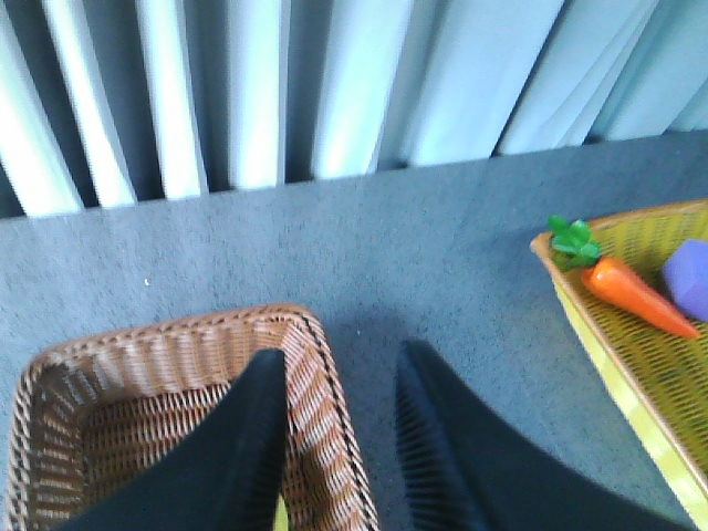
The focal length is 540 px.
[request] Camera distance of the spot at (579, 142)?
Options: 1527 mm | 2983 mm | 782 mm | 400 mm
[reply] 782 mm
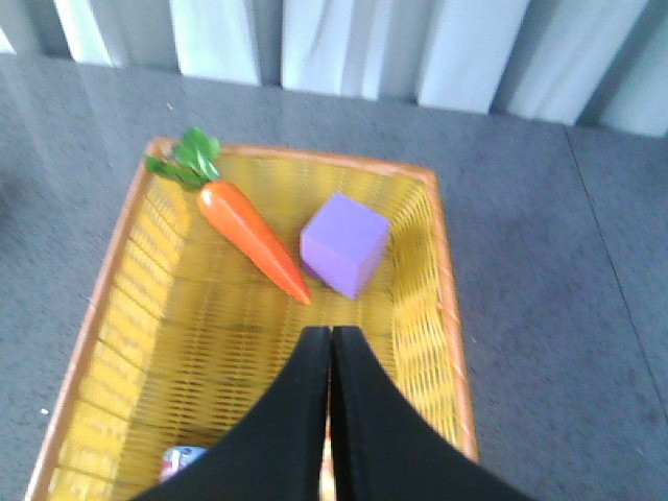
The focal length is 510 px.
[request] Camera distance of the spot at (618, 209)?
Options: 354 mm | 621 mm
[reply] 621 mm
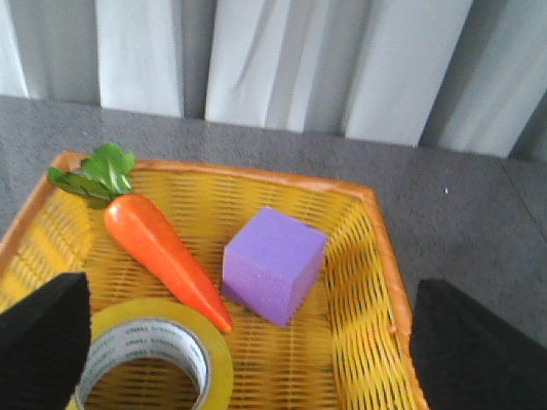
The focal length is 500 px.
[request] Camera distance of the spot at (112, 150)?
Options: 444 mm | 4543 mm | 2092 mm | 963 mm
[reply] 444 mm
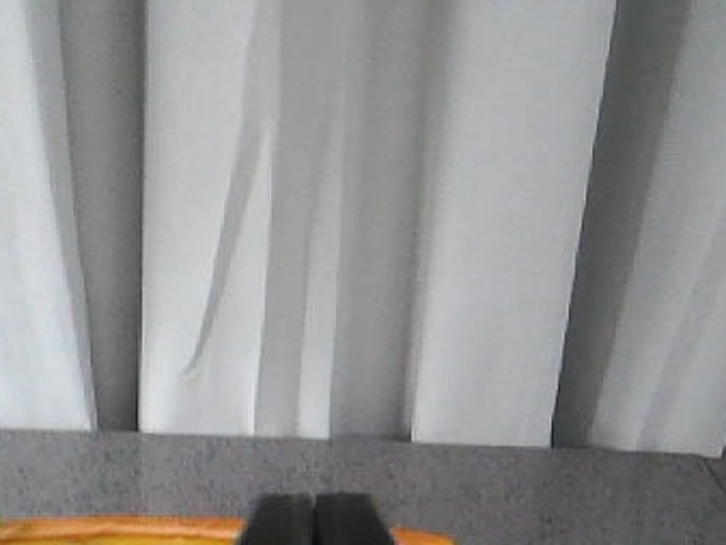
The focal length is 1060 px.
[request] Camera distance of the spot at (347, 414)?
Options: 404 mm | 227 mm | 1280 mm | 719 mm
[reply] 719 mm
